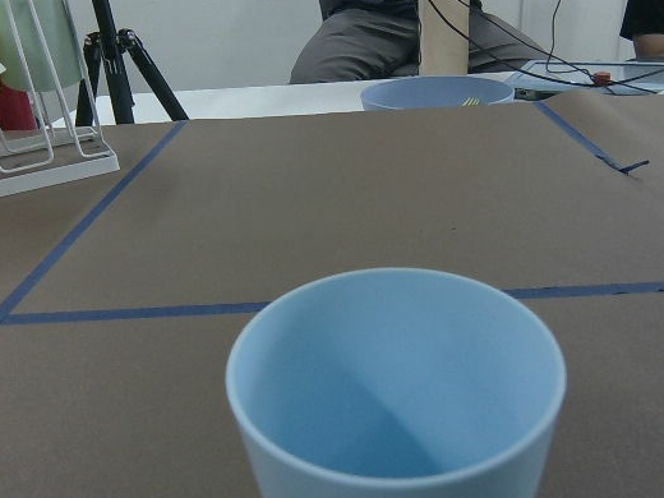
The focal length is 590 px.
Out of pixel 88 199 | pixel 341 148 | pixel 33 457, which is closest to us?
pixel 33 457

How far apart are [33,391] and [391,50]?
136.9cm

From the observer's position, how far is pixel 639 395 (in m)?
0.242

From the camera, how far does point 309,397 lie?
0.171 m

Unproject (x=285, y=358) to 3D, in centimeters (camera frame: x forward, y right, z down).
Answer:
(16.3, -1.3, 3.0)

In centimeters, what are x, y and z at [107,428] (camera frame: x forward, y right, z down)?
(25.1, -9.2, 7.4)

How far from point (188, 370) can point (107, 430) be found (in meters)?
0.044

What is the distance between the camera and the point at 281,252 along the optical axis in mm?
379

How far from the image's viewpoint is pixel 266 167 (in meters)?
0.521

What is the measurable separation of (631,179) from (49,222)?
437mm

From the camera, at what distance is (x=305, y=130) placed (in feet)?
2.014

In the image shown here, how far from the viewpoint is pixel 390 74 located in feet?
4.923

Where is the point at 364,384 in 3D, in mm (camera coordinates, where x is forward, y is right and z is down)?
(179, 10, 41)

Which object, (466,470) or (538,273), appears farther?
(538,273)

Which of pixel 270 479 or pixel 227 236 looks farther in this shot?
pixel 227 236

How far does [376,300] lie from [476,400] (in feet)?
0.132

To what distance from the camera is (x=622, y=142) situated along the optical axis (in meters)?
0.519

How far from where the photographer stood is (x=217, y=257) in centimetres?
37.8

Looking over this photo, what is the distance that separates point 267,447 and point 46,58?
495mm

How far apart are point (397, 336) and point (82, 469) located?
140mm

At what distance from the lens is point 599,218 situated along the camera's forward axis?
387mm

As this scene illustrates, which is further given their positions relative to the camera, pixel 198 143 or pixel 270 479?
pixel 198 143

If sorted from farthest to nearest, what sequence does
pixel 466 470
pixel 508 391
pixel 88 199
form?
pixel 88 199 > pixel 508 391 > pixel 466 470
